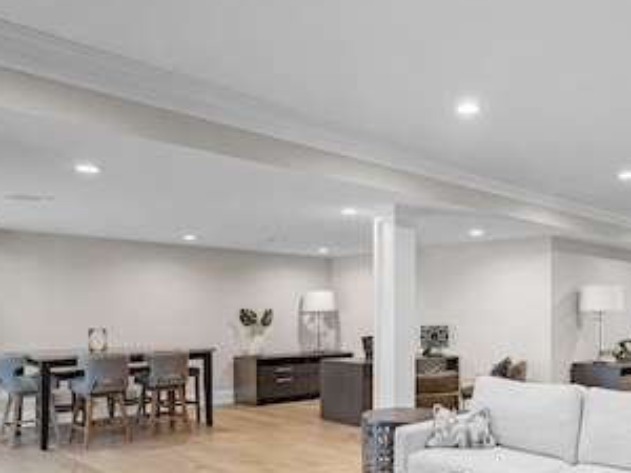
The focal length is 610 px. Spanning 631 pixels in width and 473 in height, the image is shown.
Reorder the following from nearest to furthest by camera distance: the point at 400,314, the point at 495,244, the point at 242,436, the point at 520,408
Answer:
the point at 520,408
the point at 400,314
the point at 242,436
the point at 495,244

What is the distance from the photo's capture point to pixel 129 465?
5186 mm

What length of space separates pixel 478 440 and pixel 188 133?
8.00 ft

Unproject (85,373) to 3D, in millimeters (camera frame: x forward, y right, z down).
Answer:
(6228, -2253, 1394)

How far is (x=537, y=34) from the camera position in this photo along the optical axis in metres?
2.83

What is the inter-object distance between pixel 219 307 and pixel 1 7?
271 inches

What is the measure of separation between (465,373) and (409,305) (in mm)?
3261

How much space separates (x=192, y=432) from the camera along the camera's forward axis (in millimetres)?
6662

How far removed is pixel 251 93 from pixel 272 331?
22.2ft

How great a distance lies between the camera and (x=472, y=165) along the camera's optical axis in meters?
5.13

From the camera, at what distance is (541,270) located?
7.45 m

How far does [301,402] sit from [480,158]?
16.9 ft

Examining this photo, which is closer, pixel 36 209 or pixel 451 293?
pixel 36 209

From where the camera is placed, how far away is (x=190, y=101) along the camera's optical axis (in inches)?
145

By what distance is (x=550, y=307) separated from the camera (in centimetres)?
733

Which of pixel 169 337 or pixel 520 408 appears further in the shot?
pixel 169 337

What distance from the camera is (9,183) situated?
5018 mm

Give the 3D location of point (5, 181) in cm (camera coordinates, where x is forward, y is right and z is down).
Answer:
(494, -227, -36)

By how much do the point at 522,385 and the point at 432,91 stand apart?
1.82m

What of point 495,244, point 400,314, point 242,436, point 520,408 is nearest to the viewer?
point 520,408

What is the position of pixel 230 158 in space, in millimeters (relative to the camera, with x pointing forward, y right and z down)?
(3919, -497, -450)

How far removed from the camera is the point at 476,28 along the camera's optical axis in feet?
9.22

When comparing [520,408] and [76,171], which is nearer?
[520,408]
